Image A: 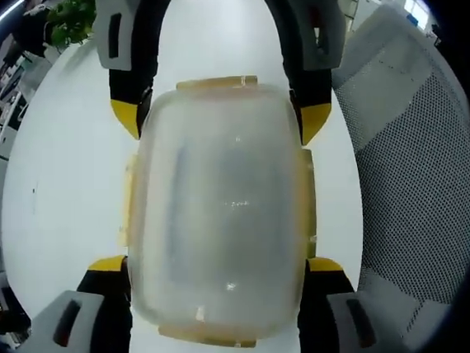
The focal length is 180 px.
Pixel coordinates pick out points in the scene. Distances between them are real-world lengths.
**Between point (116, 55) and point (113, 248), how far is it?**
Somewhere around 19.2 centimeters.

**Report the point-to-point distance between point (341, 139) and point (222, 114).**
My estimate is 13.9 centimeters.

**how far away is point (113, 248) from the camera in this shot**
Maybe 15.4 centimeters.

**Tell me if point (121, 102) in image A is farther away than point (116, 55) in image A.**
yes

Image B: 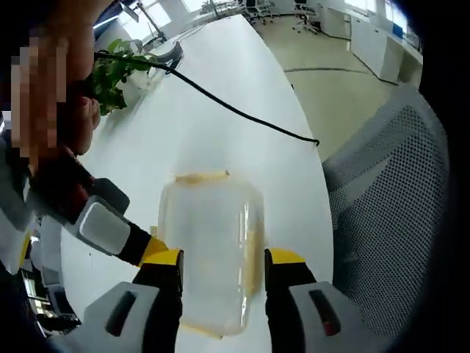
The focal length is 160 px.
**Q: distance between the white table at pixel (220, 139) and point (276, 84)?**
Around 18.7 centimeters.

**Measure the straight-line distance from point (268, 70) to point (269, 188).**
Straight line: 30.7 centimeters.

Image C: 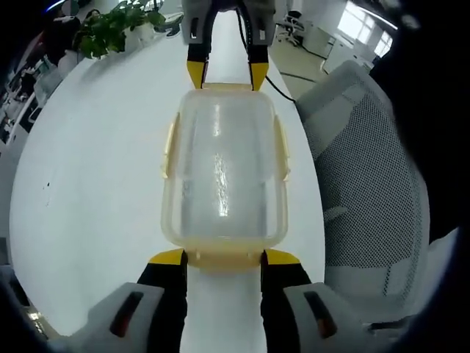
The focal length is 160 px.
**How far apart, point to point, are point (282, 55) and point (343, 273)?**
Around 302.1 centimeters.

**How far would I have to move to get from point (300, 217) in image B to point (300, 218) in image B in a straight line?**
It's about 0.1 centimeters.

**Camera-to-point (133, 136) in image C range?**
22.9 centimeters from the camera.

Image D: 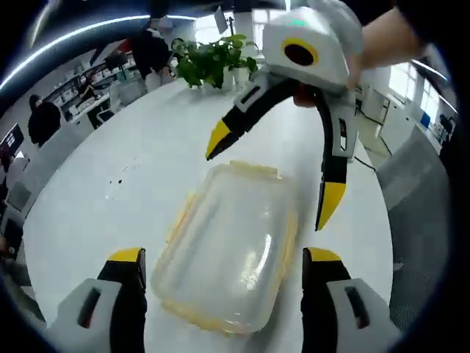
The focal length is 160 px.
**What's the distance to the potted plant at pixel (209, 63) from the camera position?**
About 48.1 centimeters from the camera.

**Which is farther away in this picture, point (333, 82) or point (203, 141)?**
Point (203, 141), it's more distant.

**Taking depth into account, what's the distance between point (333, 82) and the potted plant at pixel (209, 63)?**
Estimated: 56.0 centimeters.

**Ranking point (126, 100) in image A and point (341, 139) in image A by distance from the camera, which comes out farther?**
Looks like point (341, 139) in image A.

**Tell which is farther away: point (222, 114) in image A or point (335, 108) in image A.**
I'd go with point (335, 108) in image A.

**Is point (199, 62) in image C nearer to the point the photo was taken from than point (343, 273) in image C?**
yes

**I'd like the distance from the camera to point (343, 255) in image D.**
It's about 16.0 centimeters away.

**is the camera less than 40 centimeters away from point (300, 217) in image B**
yes

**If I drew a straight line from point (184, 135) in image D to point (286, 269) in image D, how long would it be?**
Roughly 37.4 centimeters in a straight line.

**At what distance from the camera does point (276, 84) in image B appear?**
It's about 29.3 centimeters away.

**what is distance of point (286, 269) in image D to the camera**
Close to 16.4 centimeters.

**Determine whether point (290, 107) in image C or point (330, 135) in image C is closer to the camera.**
Point (330, 135) in image C is nearer the lens.

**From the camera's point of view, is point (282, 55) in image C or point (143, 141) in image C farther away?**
Point (282, 55) in image C is the farther one.

